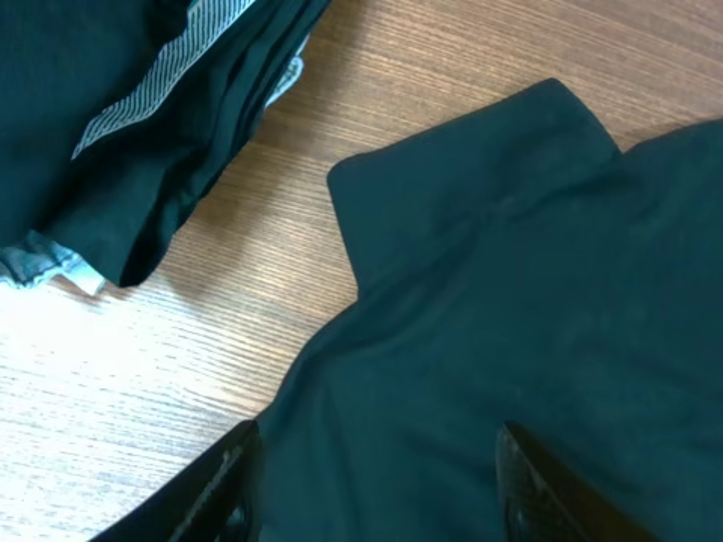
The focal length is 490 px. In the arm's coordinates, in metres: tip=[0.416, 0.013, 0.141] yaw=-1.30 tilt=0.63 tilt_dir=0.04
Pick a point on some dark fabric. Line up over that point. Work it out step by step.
Dark fabric: pixel (15, 66)
Where the gripper would land: (331, 385)
Error right in the image ≈ -0.102 m
Error up in the image ≈ 0.100 m
Image right, in the arm's axes = (cos(yaw), sin(yaw)) = (cos(-1.30), sin(-1.30)) = (0.267, -0.964)
Image up, in the arm's axes = (-sin(yaw), cos(yaw)) = (0.964, 0.267)
Move = error right × image right + error up × image up = -0.102 × (0.267, -0.964) + 0.100 × (0.964, 0.267) = (0.069, 0.125) m
New position = tip + move = (0.416, 0.013) + (0.069, 0.125) = (0.485, 0.138) m
Length of the move = √(0.069² + 0.125²) = 0.143 m
Lined up before the move (within 0.02 m)? 0.143 ≥ 0.02, so no
